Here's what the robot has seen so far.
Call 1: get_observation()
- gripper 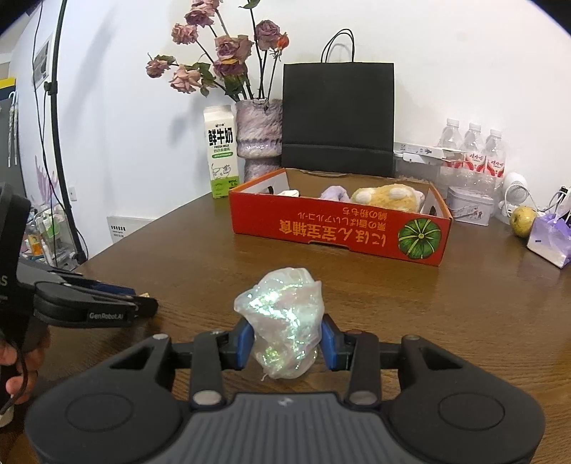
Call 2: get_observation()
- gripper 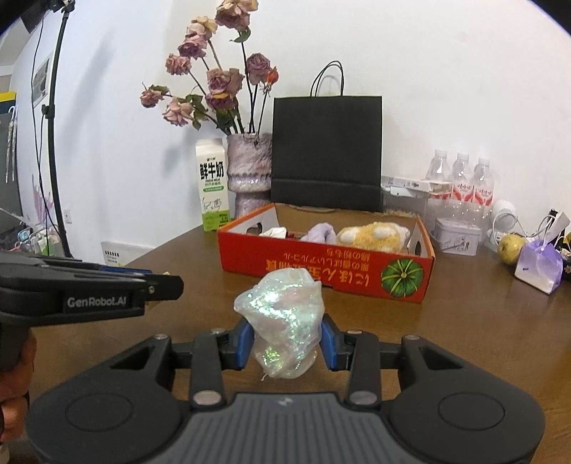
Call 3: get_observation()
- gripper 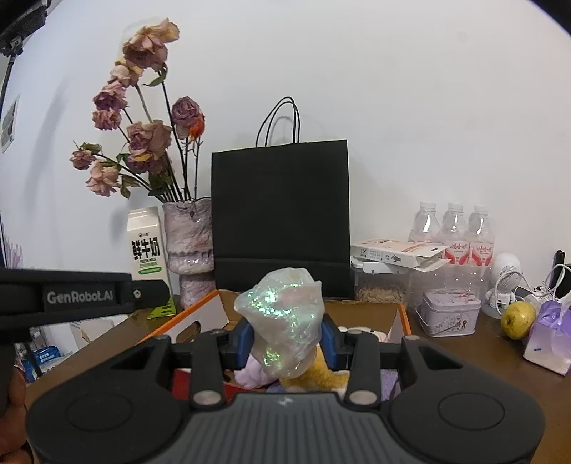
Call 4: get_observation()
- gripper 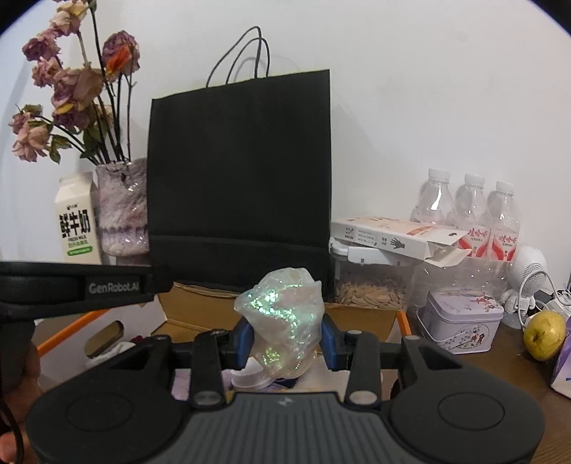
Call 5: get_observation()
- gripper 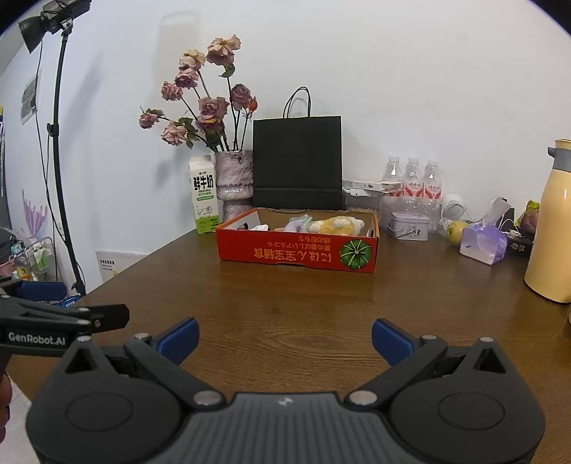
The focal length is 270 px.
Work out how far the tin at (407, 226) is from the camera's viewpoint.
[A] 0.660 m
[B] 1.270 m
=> A
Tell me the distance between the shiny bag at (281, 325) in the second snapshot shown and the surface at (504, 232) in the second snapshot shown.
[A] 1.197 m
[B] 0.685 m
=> B
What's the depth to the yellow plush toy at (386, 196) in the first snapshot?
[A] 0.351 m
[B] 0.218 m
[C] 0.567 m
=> A
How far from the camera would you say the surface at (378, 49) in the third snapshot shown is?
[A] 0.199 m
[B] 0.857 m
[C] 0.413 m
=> C
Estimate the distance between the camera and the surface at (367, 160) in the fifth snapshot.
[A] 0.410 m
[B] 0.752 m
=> B
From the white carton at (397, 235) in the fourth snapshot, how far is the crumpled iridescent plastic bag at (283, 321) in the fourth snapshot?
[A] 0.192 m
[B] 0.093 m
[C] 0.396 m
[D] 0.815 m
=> A
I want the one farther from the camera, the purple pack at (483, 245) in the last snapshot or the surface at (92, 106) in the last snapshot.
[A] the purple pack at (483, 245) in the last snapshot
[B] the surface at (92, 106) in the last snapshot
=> B
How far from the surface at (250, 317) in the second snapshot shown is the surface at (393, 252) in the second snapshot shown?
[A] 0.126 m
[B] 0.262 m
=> B
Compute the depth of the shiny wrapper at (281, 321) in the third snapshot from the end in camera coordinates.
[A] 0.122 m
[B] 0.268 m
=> A
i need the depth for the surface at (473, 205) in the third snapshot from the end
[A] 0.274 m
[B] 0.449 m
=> B
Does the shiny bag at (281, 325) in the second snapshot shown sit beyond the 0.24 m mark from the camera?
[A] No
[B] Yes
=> A
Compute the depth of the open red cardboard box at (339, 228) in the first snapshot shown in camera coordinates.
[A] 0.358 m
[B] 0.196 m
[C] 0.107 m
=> A
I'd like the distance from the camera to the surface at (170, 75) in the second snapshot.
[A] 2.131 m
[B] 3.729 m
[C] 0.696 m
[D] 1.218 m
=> C
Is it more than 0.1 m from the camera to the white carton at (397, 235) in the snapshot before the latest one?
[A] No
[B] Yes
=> B
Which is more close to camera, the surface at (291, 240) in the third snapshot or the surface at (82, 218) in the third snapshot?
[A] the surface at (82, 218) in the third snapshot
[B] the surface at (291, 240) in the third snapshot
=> B
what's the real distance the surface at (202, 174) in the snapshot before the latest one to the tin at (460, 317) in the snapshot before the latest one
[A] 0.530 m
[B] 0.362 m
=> B
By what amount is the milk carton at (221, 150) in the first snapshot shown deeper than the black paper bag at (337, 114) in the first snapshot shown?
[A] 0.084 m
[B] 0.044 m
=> A
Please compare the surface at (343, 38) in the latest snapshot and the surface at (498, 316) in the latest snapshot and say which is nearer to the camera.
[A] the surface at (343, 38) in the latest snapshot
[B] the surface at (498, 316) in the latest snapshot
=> B
